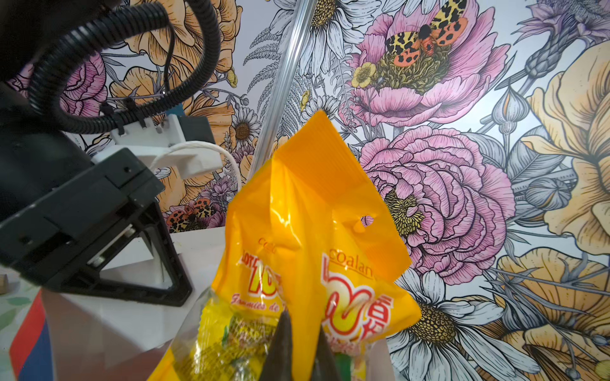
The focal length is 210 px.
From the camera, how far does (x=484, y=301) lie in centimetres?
40.5

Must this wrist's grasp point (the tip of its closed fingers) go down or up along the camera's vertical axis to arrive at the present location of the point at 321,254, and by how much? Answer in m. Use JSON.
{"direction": "up", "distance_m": 0.028}

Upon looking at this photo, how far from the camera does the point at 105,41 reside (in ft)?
0.312

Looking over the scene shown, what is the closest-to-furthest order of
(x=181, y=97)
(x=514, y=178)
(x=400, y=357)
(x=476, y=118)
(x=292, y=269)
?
(x=292, y=269)
(x=181, y=97)
(x=514, y=178)
(x=476, y=118)
(x=400, y=357)

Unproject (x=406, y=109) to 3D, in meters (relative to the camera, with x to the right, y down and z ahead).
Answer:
(0.246, -0.199, 0.490)

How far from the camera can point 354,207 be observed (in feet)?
0.388

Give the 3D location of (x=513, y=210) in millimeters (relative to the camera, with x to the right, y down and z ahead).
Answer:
(384, 13, 382)

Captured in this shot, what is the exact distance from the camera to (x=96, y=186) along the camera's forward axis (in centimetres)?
10.1

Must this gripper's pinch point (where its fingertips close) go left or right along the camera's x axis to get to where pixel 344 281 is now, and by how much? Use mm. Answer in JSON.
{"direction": "right", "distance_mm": 22}

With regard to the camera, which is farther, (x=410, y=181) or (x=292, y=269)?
(x=410, y=181)

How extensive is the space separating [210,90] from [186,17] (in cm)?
14.0

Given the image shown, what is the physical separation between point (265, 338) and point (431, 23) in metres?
0.629

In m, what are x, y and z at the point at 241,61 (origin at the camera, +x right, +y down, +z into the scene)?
(-0.157, -0.360, 0.583)

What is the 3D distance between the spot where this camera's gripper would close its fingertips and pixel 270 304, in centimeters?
1.4

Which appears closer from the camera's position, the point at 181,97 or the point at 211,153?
the point at 181,97

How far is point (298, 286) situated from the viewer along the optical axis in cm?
8.2

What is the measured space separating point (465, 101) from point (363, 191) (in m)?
0.466

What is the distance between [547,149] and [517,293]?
237 mm

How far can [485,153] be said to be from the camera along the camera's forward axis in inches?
15.96

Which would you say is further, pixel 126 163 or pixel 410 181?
pixel 410 181

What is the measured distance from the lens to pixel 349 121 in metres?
0.577

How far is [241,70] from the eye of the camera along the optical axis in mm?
594

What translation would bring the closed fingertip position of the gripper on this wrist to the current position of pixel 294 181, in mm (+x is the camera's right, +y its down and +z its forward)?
(-1, -60, 10)

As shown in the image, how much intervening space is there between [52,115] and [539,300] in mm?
620

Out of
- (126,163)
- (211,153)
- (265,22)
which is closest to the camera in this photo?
(126,163)

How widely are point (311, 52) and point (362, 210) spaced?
0.681 metres

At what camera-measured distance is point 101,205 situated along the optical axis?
103 mm
